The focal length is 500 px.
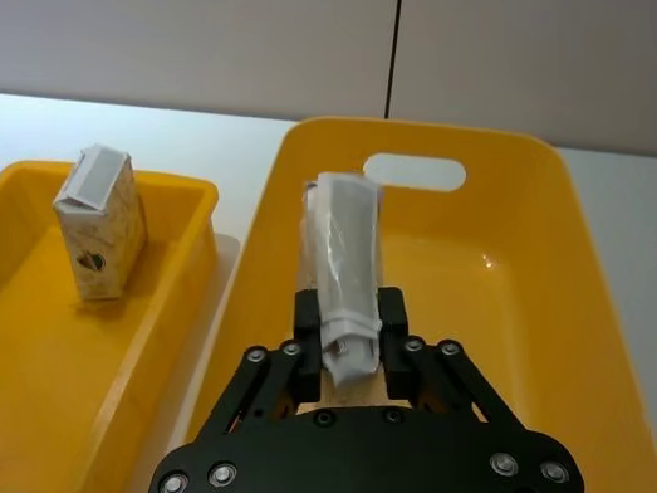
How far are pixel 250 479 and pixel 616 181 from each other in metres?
0.536

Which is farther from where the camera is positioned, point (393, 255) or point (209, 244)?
point (393, 255)

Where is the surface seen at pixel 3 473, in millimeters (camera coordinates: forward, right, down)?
(308, -201, 140)

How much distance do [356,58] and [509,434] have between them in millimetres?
463

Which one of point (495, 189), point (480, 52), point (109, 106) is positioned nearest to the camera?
point (495, 189)

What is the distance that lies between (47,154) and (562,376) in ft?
1.707

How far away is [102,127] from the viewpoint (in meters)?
0.544

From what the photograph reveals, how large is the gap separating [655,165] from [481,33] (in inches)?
10.04

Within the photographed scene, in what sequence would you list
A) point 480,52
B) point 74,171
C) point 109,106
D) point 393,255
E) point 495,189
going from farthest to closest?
1. point 109,106
2. point 480,52
3. point 393,255
4. point 495,189
5. point 74,171

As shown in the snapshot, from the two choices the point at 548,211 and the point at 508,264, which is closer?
the point at 548,211

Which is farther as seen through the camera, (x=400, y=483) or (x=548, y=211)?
(x=548, y=211)

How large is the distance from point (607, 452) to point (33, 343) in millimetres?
377

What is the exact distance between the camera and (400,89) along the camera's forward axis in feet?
1.743

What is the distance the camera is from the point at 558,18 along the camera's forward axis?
0.445 metres

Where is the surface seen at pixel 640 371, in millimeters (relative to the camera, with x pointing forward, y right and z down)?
(379, 240, 96)

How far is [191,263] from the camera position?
0.351 meters

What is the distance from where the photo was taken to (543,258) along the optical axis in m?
0.365

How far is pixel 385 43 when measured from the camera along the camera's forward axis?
49.2 centimetres

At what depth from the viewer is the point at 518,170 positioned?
15.13 inches

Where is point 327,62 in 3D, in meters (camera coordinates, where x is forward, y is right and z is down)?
(0.518, -0.001, -0.196)

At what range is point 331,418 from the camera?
123 millimetres

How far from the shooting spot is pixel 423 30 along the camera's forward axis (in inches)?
18.73

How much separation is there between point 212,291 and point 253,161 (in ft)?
0.560
